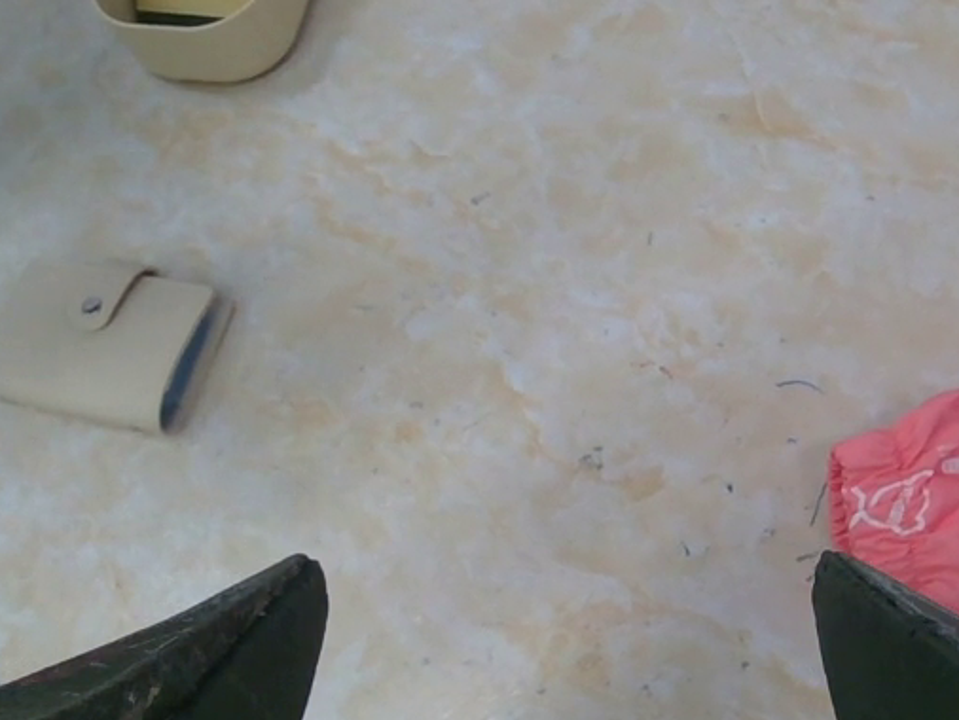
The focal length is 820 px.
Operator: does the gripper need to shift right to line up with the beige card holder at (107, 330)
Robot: Nope.
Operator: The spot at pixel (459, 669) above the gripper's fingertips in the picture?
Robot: Nope.
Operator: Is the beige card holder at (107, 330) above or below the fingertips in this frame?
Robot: In the frame, the beige card holder at (107, 330) is above the fingertips.
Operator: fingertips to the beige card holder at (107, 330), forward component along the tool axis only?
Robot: Close to 218 mm.
